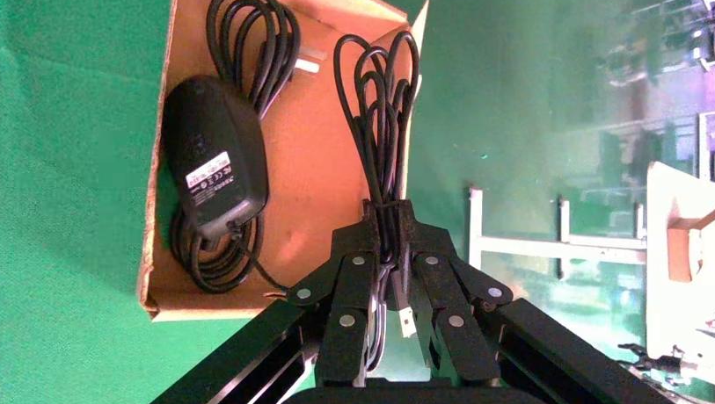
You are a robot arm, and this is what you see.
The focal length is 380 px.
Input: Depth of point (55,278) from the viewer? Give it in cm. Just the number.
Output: 21.8
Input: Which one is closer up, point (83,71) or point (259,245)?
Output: point (83,71)
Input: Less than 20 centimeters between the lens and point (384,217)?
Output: Yes
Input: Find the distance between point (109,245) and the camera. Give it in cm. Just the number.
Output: 23.5
